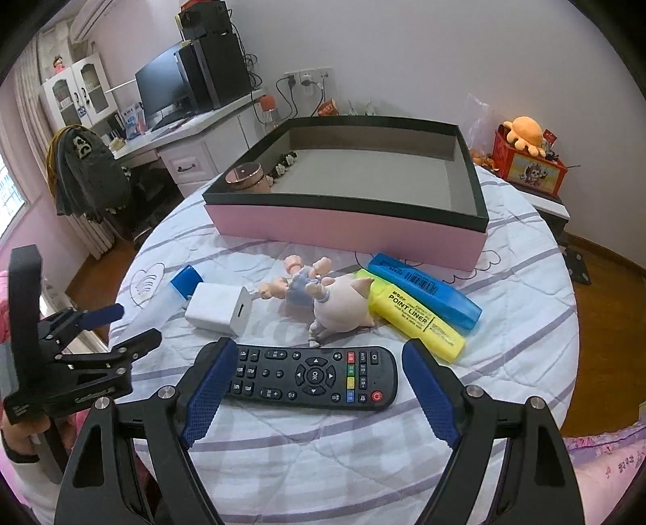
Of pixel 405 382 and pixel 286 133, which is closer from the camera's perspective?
pixel 405 382

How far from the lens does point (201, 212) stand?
1.044 feet

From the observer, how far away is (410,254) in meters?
0.208

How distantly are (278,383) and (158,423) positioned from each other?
10.6 cm

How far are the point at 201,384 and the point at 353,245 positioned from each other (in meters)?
0.179

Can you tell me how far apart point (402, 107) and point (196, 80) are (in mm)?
917

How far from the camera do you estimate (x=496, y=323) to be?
160 millimetres

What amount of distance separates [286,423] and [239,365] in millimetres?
53

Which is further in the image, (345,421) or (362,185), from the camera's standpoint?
(362,185)

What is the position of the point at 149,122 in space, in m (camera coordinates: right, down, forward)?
(-1.226, -1.115, 1.235)

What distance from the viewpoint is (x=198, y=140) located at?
0.761 meters

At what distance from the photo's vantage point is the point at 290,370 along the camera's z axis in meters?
0.159

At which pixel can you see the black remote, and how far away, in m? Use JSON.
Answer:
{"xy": [309, 378], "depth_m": 0.152}

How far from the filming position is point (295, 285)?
18.0cm

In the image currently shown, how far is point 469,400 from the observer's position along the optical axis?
0.065 meters

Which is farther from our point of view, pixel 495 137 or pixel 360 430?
pixel 495 137

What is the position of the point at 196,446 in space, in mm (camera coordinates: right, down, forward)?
(-91, 126, 136)

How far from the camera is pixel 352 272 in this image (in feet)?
0.711
